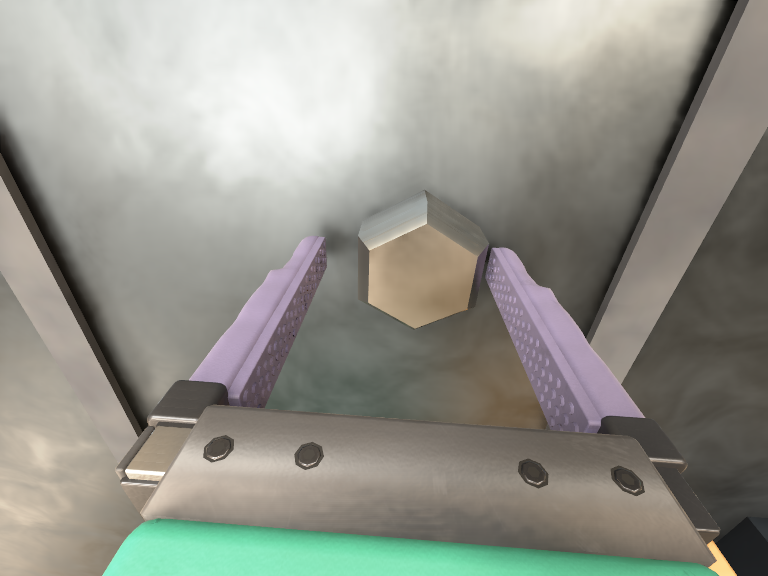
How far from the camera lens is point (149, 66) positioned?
143mm

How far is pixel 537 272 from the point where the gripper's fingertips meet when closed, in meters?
0.076

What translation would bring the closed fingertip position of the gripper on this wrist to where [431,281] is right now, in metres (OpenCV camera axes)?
(0.011, 0.012, -0.011)

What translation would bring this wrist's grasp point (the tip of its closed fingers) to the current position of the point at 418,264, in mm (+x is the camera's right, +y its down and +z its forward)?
(4, 5, -16)

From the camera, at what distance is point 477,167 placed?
0.157 m

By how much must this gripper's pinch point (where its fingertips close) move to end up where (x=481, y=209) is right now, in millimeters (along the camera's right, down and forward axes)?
(38, -24, 0)

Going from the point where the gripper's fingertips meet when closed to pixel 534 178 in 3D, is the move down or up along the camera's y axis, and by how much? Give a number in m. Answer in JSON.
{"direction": "up", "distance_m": 0.037}

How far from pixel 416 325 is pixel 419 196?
0.064 m

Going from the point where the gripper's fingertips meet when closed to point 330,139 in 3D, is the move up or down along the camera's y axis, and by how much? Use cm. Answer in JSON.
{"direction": "up", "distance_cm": 5.4}

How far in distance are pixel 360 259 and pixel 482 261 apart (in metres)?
0.057

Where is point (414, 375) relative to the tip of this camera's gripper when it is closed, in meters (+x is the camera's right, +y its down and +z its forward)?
(0.009, 0.075, 0.060)

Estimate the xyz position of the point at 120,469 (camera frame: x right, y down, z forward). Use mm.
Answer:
(-48, 33, 60)

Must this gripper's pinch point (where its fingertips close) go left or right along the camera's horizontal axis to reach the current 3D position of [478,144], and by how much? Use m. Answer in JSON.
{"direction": "right", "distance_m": 0.032}

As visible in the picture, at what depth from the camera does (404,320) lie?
0.550 feet

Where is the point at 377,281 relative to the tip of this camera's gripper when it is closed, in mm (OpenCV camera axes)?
(-15, 12, -10)

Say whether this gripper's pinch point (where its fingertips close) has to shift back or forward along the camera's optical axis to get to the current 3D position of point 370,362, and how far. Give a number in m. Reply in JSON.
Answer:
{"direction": "forward", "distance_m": 0.056}

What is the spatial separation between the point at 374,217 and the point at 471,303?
0.065 m

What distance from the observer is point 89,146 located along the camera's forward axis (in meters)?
0.161

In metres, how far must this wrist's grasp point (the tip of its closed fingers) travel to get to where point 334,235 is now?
0.042

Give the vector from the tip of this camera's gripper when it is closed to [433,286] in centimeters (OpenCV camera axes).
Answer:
(1.2, 1.5, -1.0)
